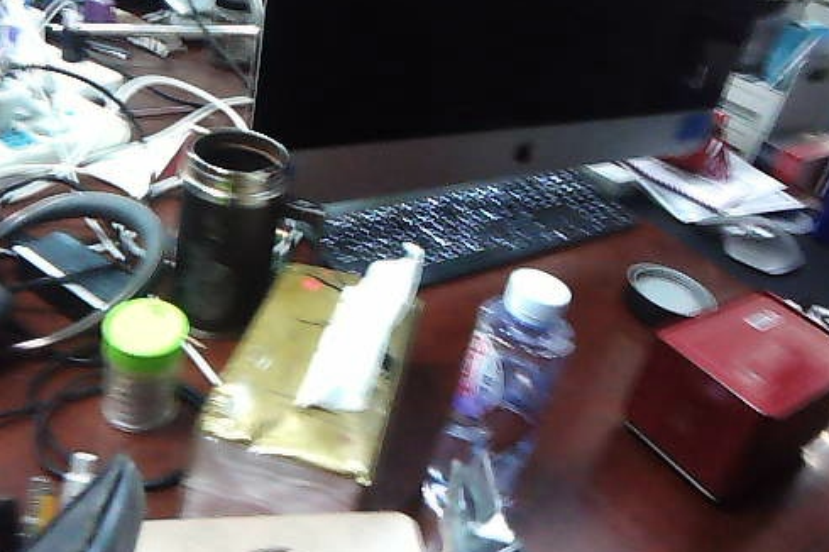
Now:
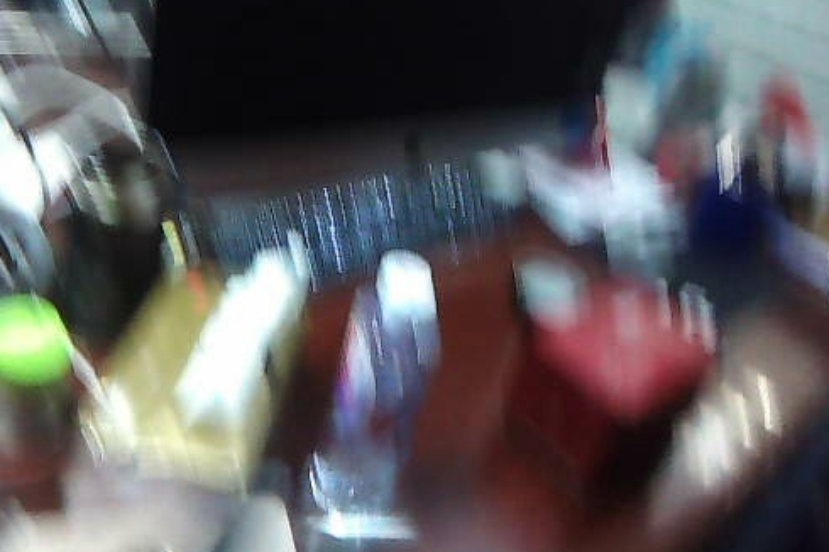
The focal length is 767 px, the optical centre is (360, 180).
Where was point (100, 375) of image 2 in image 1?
[220, 372]
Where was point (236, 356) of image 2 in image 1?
[358, 357]
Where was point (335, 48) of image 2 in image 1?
[447, 50]
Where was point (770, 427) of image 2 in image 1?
out of view
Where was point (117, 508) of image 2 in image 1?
[240, 507]
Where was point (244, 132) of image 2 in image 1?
[355, 136]
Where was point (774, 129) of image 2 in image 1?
out of view
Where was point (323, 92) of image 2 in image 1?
[434, 95]
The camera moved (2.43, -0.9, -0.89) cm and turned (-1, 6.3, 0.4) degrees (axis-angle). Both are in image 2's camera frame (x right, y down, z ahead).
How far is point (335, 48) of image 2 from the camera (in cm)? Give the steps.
In image 1: (447, 50)
Lens distortion: small
Without the rotation = (447, 50) rotated by (1, -6.3, -0.4) degrees = (361, 37)
Disparity in x = 361 − 335 = 26 px
Pixels from centre = 361 − 360 = 1 px
Depth = (focal length × move right − pixels from centre × move ahead) / disparity = (767 × 2.43 − 1 × (-0.89)) / 26 = (1863.81 − (-0.89)) / 26 = 1864.7 / 26 = 71.7 cm
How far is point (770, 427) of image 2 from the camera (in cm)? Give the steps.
In image 1: out of view, so can't triangulate
Depth by eye ≈ 73.6 cm
